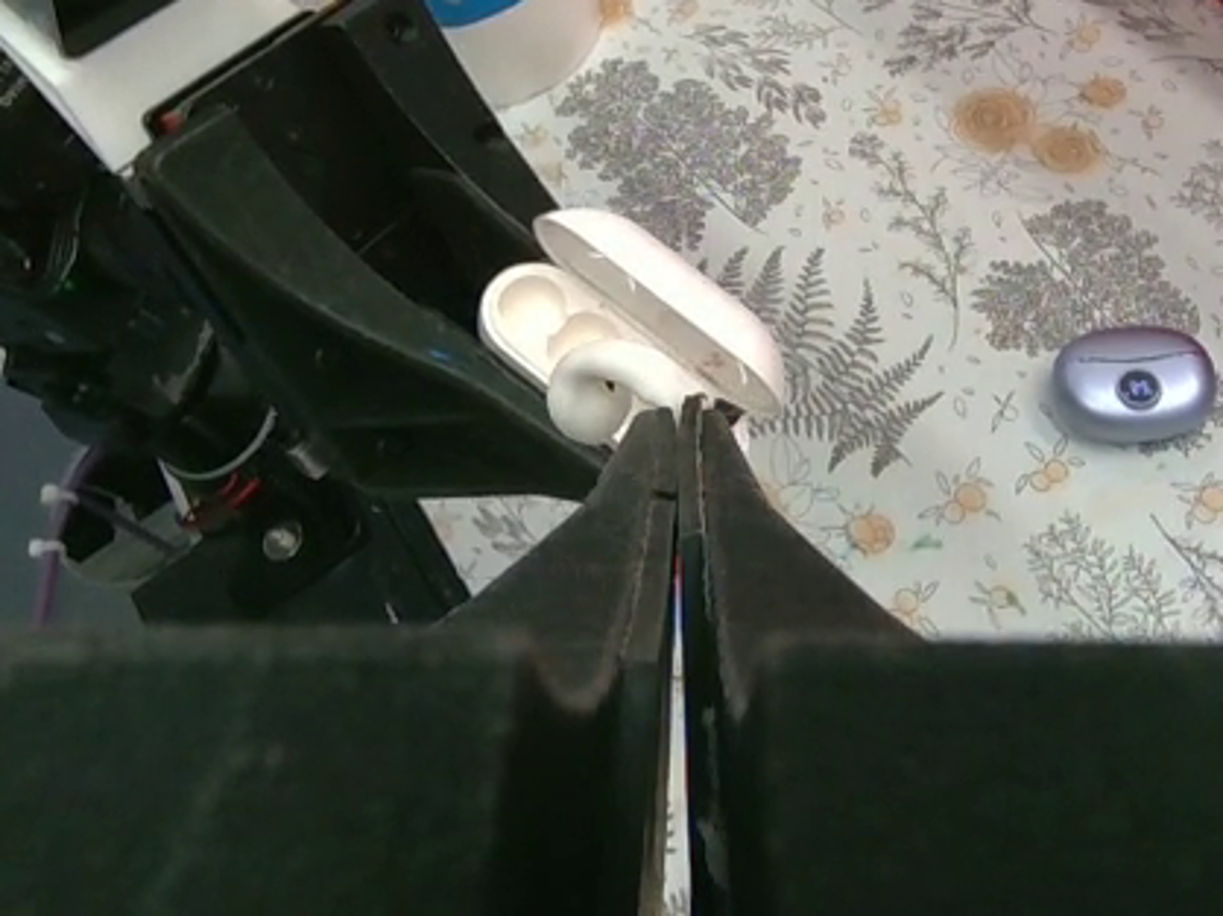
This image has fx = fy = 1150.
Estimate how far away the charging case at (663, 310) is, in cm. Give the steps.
Actual size: about 6.0 cm
Opposite edges: (485, 287), (761, 323)
Apparent size = sqrt((761 - 485)^2 + (323 - 287)^2) = 278 px
Depth = focal length * actual size / apparent size = 1150 * 6.0 / 278 = 24.8 cm
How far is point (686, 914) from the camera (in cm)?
6.8
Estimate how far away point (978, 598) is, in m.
0.46
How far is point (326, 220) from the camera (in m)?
0.27
